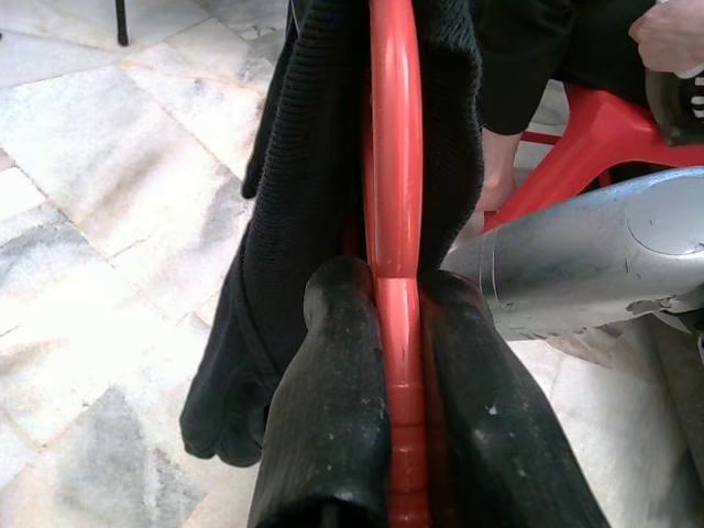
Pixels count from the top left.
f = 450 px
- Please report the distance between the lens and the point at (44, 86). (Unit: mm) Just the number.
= 991
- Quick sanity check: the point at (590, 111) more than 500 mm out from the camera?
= Yes.
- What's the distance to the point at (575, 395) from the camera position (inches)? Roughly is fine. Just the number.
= 37
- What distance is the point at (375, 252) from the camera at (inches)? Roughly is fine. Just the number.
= 3
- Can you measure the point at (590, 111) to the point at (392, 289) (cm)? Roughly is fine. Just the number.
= 78
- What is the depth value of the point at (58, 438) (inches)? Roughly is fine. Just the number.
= 27
